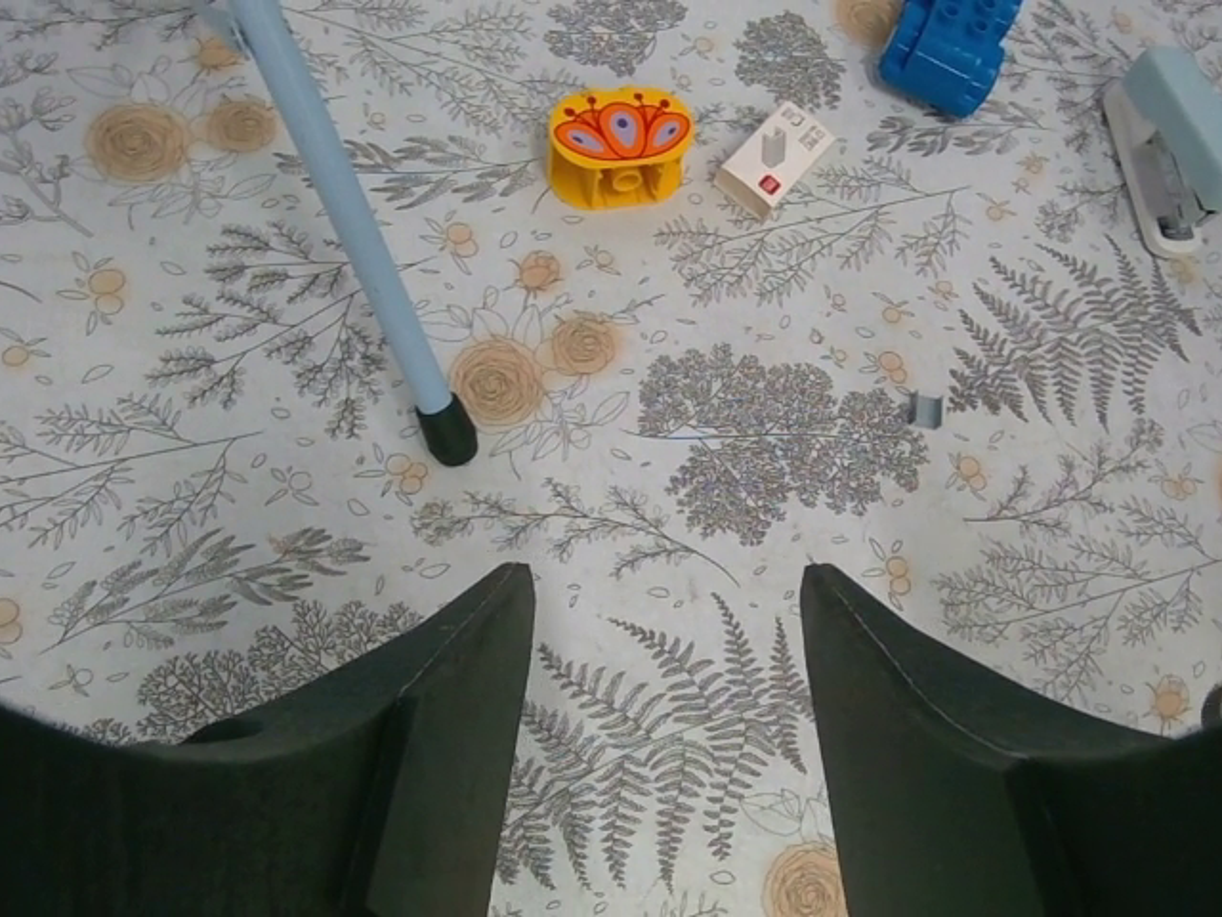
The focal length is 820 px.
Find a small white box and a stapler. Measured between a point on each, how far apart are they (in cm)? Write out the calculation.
Small white box: pixel (789, 142), depth ≈ 38.6 cm
Stapler: pixel (1188, 161), depth ≈ 39.9 cm
Gap across the image ≈ 19.8 cm
Depth gap = 39.9 − 38.6 = 1.3 cm
Straight-line distance = √(gap across the image² + depth gap²) = √(19.8² + 1.3²) = 19.8 cm
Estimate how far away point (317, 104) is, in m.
0.240
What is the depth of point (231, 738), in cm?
7.0
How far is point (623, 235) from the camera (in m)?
0.374
